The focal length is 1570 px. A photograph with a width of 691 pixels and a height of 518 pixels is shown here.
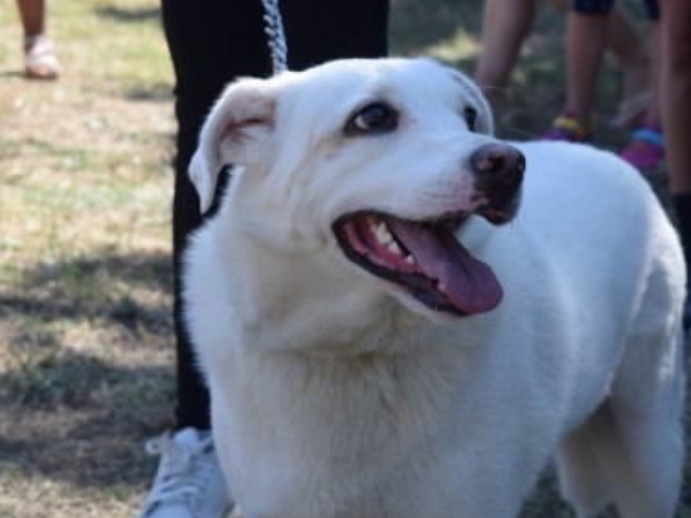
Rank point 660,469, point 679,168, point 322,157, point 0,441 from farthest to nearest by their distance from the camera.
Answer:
1. point 679,168
2. point 0,441
3. point 660,469
4. point 322,157

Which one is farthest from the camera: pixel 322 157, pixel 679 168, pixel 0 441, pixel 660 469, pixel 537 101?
pixel 537 101

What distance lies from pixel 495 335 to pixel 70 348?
2176 millimetres

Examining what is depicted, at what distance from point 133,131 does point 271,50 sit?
142 inches

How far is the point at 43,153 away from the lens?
631 centimetres

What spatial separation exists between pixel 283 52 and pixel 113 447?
4.39 feet

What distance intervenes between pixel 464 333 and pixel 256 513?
1.44ft

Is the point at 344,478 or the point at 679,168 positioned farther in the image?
the point at 679,168

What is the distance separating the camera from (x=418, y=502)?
2412 millimetres

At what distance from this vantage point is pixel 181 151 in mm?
3387

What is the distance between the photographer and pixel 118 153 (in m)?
6.34

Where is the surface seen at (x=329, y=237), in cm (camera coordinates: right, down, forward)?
(-2, -3, 234)

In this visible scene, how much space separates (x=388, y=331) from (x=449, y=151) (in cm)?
33

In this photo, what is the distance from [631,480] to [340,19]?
3.62 ft

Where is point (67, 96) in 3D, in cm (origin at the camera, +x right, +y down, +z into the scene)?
(-126, -74, 717)

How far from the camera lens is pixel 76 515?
3533mm

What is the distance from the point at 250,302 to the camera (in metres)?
2.46

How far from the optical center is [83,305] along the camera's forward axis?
4.73 m

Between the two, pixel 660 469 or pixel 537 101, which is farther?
pixel 537 101

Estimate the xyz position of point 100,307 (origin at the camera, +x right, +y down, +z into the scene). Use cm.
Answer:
(-73, 14, 472)

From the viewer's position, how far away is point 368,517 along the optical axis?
2431 mm

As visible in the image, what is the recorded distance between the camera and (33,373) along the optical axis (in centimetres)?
424
